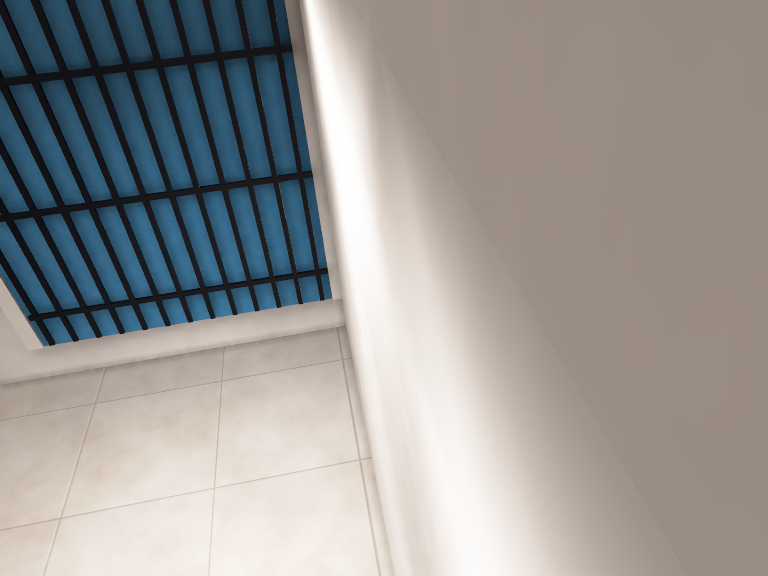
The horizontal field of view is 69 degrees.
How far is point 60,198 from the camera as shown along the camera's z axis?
7.181ft

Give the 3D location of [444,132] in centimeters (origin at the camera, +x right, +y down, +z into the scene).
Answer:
(2.9, -7.5, 26.7)

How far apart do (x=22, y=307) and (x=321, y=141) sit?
158.7 cm

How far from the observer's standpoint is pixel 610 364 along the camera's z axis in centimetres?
14.1

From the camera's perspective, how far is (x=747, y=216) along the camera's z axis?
0.290 ft

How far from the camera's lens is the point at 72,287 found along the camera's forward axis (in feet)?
7.97

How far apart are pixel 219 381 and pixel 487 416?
2625mm

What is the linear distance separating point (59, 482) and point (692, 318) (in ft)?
9.05

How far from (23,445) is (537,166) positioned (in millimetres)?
2958

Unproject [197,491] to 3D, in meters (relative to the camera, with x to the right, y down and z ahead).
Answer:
(-0.755, 0.824, 2.250)

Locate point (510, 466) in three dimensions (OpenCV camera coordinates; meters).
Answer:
(0.057, 0.080, 0.249)

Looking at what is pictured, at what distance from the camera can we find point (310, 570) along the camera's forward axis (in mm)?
1969

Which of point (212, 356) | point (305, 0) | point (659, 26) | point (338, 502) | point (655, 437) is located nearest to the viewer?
point (659, 26)

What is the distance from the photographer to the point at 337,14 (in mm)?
687

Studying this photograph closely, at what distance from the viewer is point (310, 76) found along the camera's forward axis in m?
2.09

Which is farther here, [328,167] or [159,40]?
[159,40]

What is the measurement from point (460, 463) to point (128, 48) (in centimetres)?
208.0

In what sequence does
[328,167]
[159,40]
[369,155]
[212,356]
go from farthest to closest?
1. [212,356]
2. [159,40]
3. [328,167]
4. [369,155]

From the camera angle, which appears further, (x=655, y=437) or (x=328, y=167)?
(x=328, y=167)

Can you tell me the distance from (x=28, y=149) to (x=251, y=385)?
1.35 meters

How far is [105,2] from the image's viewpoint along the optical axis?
1.82 meters

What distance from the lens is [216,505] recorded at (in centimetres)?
219.5

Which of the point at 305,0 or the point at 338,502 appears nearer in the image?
the point at 305,0
